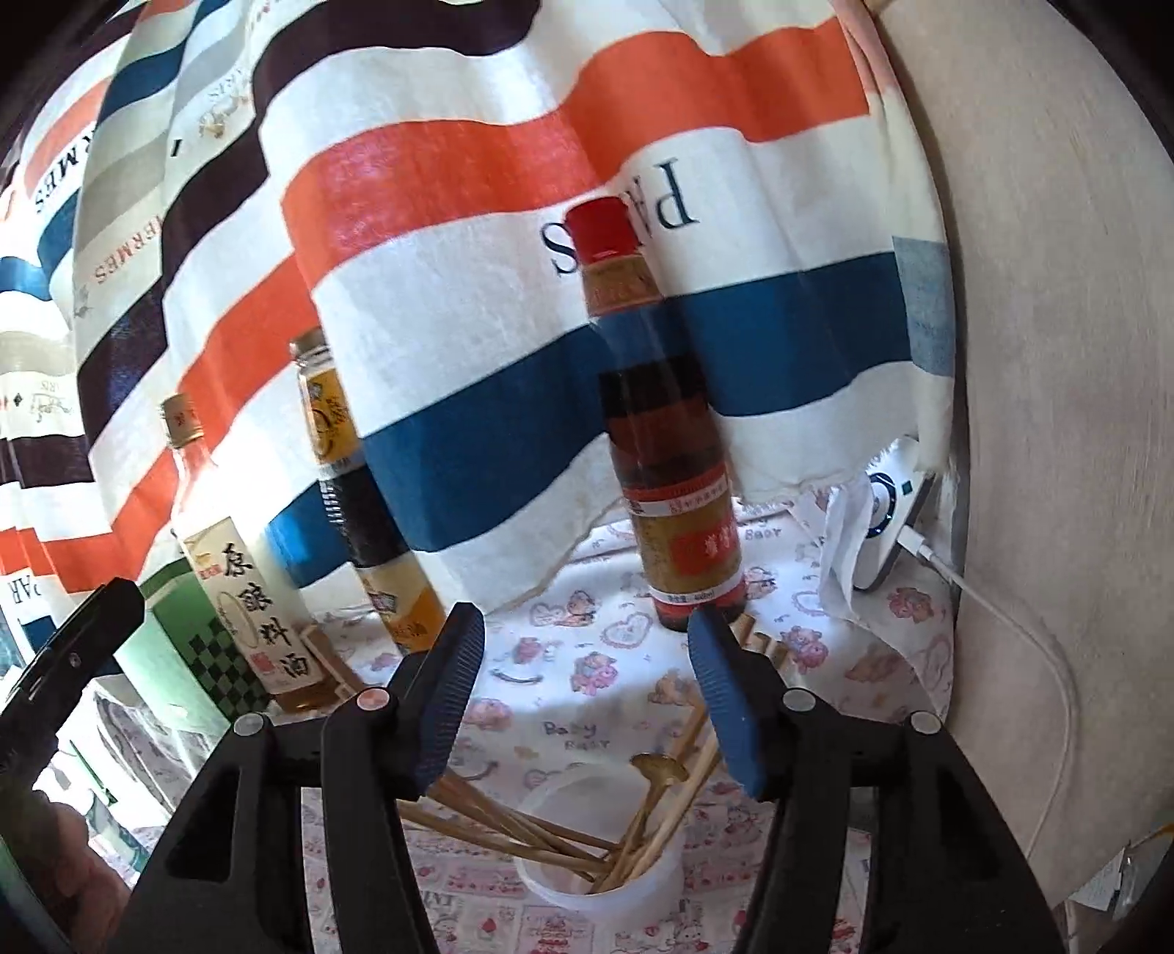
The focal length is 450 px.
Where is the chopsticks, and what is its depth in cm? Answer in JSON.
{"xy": [514, 830], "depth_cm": 19.3}
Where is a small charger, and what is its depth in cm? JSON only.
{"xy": [888, 514], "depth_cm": 22.9}
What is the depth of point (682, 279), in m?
0.198
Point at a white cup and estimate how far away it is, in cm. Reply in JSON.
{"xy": [602, 874], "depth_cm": 19.8}
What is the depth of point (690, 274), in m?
0.192
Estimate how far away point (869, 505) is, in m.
0.232
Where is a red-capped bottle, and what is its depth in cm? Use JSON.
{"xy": [661, 441], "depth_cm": 23.7}
